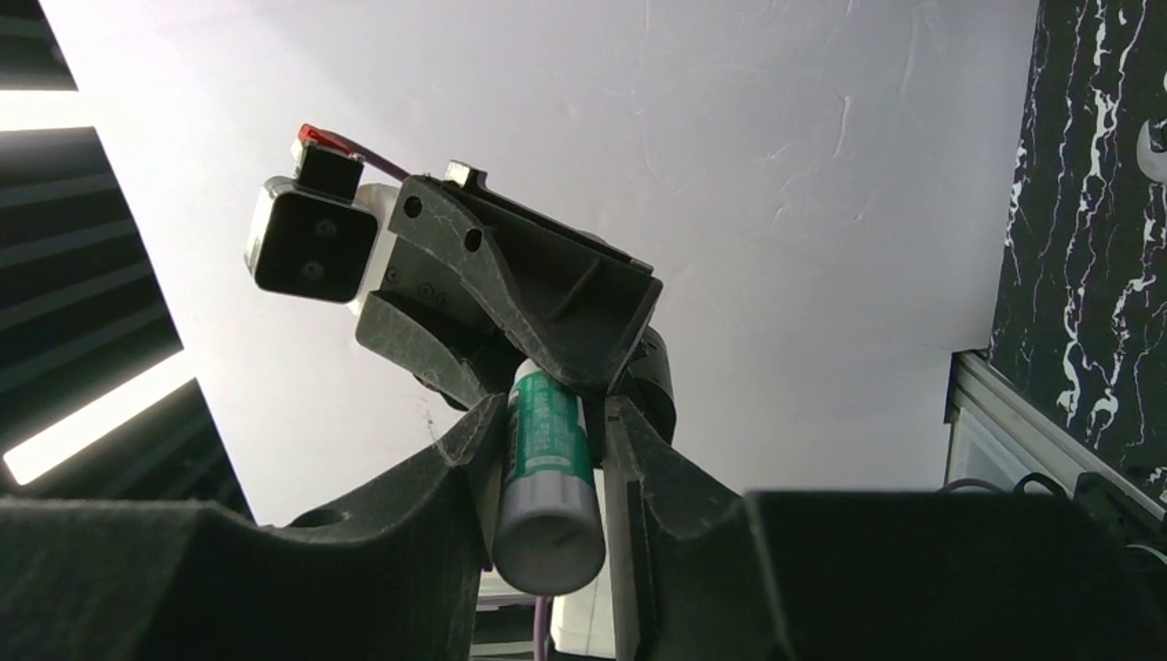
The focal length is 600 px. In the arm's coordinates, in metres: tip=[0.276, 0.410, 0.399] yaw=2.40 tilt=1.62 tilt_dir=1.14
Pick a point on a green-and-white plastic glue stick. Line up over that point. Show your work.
Green-and-white plastic glue stick: pixel (547, 475)
Spot straight below the gripper: (553, 407)
Error right in the image ≈ -0.022 m
Error up in the image ≈ 0.021 m (as if seen from straight overhead; perspective puts the point's pixel below the landing spot)
Image right, in the arm's axes = (cos(yaw), sin(yaw)) = (cos(2.40), sin(2.40)) = (-0.737, 0.675)
Image up, in the arm's axes = (-sin(yaw), cos(yaw)) = (-0.675, -0.737)
Move = error right * image right + error up * image up = -0.022 * (-0.737, 0.675) + 0.021 * (-0.675, -0.737) = (0.002, -0.030) m
Goal = tip + move = (0.276, 0.410) + (0.002, -0.030) = (0.278, 0.380) m
Distance to move = sqrt(0.002^2 + (-0.030)^2) = 0.030 m
Lined up before moving (within 0.02 m)? 0.030 >= 0.02, so no
